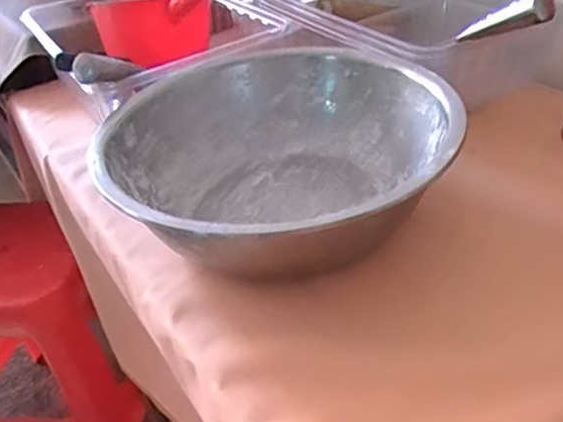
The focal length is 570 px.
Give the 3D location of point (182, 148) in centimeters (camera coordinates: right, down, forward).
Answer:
(-11.3, -7.2, 66.1)

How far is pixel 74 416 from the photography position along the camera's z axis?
3.719 ft

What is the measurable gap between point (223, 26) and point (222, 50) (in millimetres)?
264

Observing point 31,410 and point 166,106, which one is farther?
point 31,410

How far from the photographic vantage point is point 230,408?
1.382ft

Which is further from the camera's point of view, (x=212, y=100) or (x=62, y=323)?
(x=62, y=323)

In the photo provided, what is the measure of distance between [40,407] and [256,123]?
96.5 cm

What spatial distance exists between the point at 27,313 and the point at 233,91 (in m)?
0.52

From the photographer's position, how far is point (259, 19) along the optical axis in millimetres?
789

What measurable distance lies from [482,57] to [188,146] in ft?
1.19

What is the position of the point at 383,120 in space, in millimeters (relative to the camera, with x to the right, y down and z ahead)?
(115, -103, 649)

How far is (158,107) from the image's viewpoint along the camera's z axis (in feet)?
2.10

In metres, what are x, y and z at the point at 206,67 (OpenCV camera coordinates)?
(-0.087, -0.167, 0.674)

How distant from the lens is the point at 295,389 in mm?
429

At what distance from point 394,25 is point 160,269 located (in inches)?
24.36

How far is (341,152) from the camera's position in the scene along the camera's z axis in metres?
0.68

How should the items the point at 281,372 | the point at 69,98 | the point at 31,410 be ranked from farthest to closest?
the point at 31,410
the point at 69,98
the point at 281,372

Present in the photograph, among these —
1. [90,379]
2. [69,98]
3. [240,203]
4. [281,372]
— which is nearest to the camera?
[281,372]

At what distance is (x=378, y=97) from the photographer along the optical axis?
2.125ft

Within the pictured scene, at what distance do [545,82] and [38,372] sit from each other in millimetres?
1228

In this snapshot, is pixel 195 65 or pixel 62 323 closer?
pixel 195 65

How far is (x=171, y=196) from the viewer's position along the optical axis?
626mm

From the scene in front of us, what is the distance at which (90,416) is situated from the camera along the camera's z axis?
1.14m
